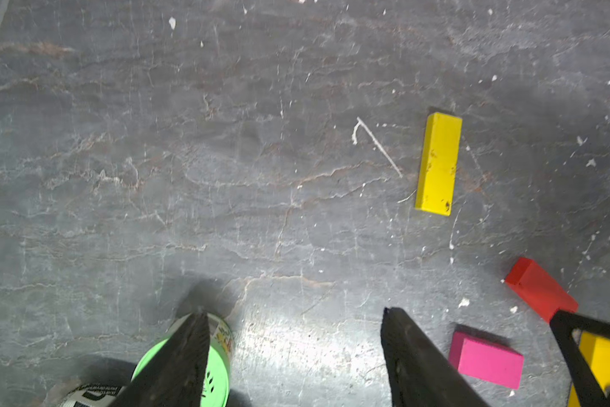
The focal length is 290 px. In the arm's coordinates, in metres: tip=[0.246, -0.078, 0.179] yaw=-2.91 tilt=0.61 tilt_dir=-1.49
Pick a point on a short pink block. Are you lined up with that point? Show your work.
Short pink block: pixel (482, 359)
Going straight down, the gripper lands at: (277, 254)
Gap right in the image ≈ 0.184 m
Gap up in the image ≈ -0.087 m
Image right, in the arm's axes = (cos(yaw), sin(yaw)) = (cos(-2.91), sin(-2.91)) = (-0.973, -0.230)
Image up, in the arm's axes = (-sin(yaw), cos(yaw)) = (0.230, -0.973)
Move = gap right × image right + gap up × image up = 0.184 × (-0.973, -0.230) + (-0.087) × (0.230, -0.973) = (-0.199, 0.042) m
Goal = tip + move = (0.246, -0.078) + (-0.199, 0.042) = (0.047, -0.036) m
Length of the move = √((-0.199)² + 0.042²) = 0.203 m
Lined up (within 0.02 m)? 0.203 ≥ 0.02, so no
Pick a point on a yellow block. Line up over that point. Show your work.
Yellow block: pixel (443, 132)
Going straight down, the gripper lands at: (277, 254)
Gap right in the image ≈ 0.157 m
Gap up in the image ≈ 0.106 m
Image right, in the arm's axes = (cos(yaw), sin(yaw)) = (cos(-2.91), sin(-2.91)) = (-0.973, -0.230)
Image up, in the arm's axes = (-sin(yaw), cos(yaw)) = (0.230, -0.973)
Move = gap right × image right + gap up × image up = 0.157 × (-0.973, -0.230) + 0.106 × (0.230, -0.973) = (-0.128, -0.139) m
Goal = tip + move = (0.246, -0.078) + (-0.128, -0.139) = (0.118, -0.217) m
Length of the move = √((-0.128)² + (-0.139)²) = 0.189 m
Lined up to begin with (within 0.02 m)? 0.189 ≥ 0.02, so no
